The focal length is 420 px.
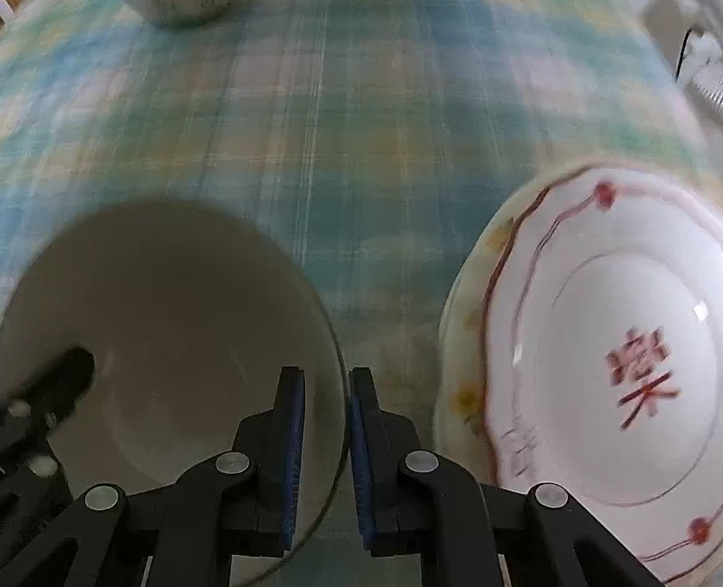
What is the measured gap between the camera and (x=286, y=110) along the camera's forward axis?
0.23m

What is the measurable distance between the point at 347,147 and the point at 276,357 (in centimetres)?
13.7

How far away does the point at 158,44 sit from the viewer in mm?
252

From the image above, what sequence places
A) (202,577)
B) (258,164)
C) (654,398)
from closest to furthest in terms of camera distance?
1. (202,577)
2. (654,398)
3. (258,164)

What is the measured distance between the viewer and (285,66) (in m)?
0.24

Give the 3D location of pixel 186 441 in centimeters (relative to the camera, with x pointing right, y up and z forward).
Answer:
(-6.3, -5.5, 13.8)

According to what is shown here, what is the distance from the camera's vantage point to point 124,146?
22.2cm

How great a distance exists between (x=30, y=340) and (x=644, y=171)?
26.3 centimetres

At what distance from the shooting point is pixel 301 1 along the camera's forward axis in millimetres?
264

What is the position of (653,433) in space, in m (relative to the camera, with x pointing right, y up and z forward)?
(0.133, -0.064, 0.150)

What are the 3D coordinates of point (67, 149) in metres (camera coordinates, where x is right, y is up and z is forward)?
(-0.197, 0.097, 0.222)

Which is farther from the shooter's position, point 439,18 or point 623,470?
point 439,18

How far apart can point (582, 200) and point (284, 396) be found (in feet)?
0.45

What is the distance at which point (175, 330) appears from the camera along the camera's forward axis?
0.14 m

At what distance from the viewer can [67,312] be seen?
124mm

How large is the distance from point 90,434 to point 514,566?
0.14m

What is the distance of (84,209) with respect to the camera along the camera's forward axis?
0.21 m

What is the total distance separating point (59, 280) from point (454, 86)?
237mm

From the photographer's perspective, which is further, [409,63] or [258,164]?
[409,63]

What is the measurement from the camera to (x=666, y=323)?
0.534 feet

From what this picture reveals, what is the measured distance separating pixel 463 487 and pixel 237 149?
0.682 ft

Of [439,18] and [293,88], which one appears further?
[439,18]

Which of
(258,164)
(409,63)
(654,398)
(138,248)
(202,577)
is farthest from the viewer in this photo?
(409,63)
